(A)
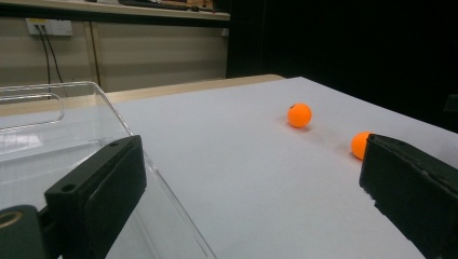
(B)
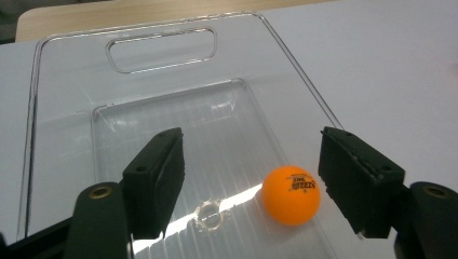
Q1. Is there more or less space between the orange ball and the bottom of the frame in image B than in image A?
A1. Less.

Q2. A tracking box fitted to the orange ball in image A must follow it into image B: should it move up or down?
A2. Down.

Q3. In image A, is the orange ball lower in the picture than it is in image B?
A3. No.

